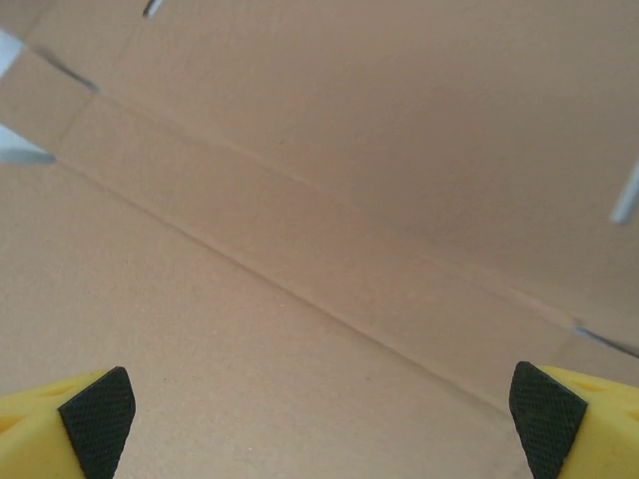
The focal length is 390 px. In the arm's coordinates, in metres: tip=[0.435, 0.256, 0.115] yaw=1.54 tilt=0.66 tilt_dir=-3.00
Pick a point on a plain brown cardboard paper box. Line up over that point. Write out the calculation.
Plain brown cardboard paper box: at (292, 331)
Spot straight below the gripper: (346, 351)
Offset right in the picture ≈ -0.026 m
Offset up in the picture ≈ 0.009 m
Picture right, in the arm's axes = (cos(yaw), sin(yaw)) = (cos(1.54), sin(1.54)) = (0.031, 1.000)
Picture up, in the arm's axes = (-sin(yaw), cos(yaw)) = (-1.000, 0.031)
Move = offset right * picture right + offset up * picture up = -0.026 * (0.031, 1.000) + 0.009 * (-1.000, 0.031) = (-0.010, -0.026) m
Target = tip + move = (0.435, 0.256) + (-0.010, -0.026) = (0.425, 0.230) m
Length of the move = sqrt((-0.010)^2 + (-0.026)^2) = 0.028 m
Lined up to begin with (within 0.02 m)? 0.028 >= 0.02, so no
